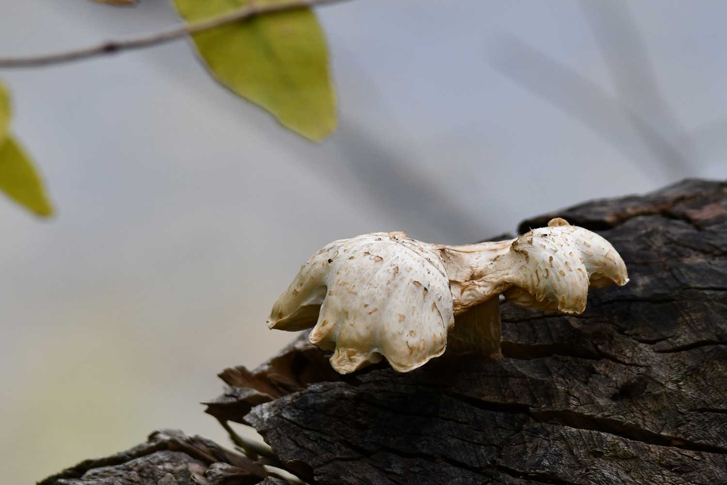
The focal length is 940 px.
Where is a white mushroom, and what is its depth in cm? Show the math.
Pixel: (433, 291)
Edge pixels: (267, 323), (622, 262)
Span in pixels = sqrt((622 - 267)**2 + (323 - 262)**2) = 360 px
Physical span ~ 11.6 cm
Distance = focal length * physical span / span in pixels = 940 * 11.6 / 360 = 30.3 cm
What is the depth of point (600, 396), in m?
0.316
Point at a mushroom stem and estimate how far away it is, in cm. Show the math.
Pixel: (477, 331)
Edge pixels: (453, 354), (498, 298)
Span in pixels = sqrt((498 - 453)**2 + (354 - 298)**2) = 72 px
Physical span ~ 2.5 cm
Distance = focal length * physical span / span in pixels = 940 * 2.5 / 72 = 32.6 cm
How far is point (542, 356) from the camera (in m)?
0.339
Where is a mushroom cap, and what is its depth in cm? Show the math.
Pixel: (371, 301)
Edge pixels: (276, 301), (450, 301)
Span in pixels = 450 - 276 = 174 px
Physical span ~ 5.3 cm
Distance = focal length * physical span / span in pixels = 940 * 5.3 / 174 = 28.6 cm
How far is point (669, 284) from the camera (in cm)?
36.2
